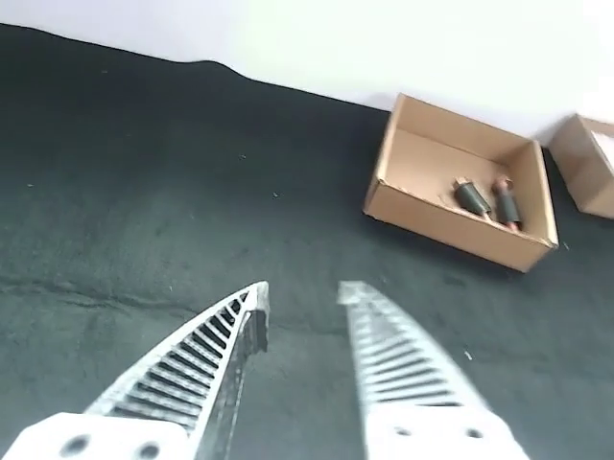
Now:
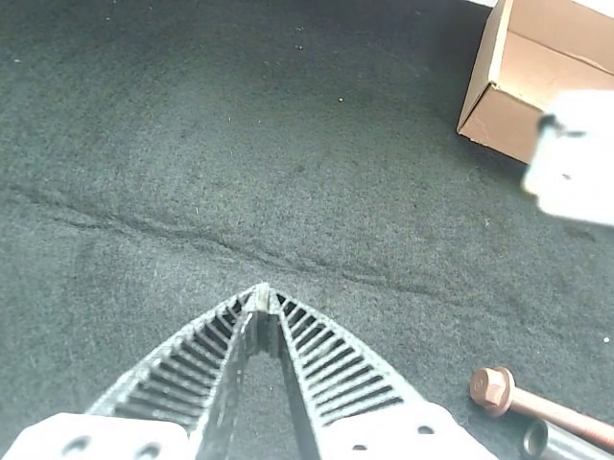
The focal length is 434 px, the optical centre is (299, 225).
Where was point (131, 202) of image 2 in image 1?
[122, 286]
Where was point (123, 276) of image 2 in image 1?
[120, 340]
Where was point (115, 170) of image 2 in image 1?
[109, 263]
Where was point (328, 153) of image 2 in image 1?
[266, 236]
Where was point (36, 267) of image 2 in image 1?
[56, 339]
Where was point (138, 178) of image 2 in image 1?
[126, 268]
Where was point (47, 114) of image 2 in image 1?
[56, 224]
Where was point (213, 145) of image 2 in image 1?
[181, 237]
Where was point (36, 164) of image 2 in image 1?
[51, 263]
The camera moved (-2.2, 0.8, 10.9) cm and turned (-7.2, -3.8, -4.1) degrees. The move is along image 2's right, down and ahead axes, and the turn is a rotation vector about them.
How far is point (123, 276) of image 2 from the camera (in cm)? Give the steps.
Match in image 1: (120, 340)
Lens distortion: small
Without the rotation = (120, 340) rotated by (7.2, 3.8, 4.1) degrees = (151, 270)
Disparity in x = 151 - 123 = 28 px
Pixels from centre = 151 - 299 = -148 px
Depth = (focal length * move right - pixels from centre * move ahead) / disparity = (434 * (-2.2) - (-148) * 10.9) / 28 = (-954.8 - (-1613.2)) / 28 = 658.4 / 28 = 23.5 cm
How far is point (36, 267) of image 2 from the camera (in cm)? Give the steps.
Match in image 1: (56, 339)
Lens distortion: small
Without the rotation = (56, 339) rotated by (7.2, 3.8, 4.1) degrees = (92, 264)
Disparity in x = 92 - 36 = 56 px
Pixels from centre = 92 - 299 = -207 px
Depth = (focal length * move right - pixels from centre * move ahead) / disparity = (434 * (-2.2) - (-207) * 10.9) / 56 = (-954.8 - (-2256.3)) / 56 = 1301.5 / 56 = 23.2 cm
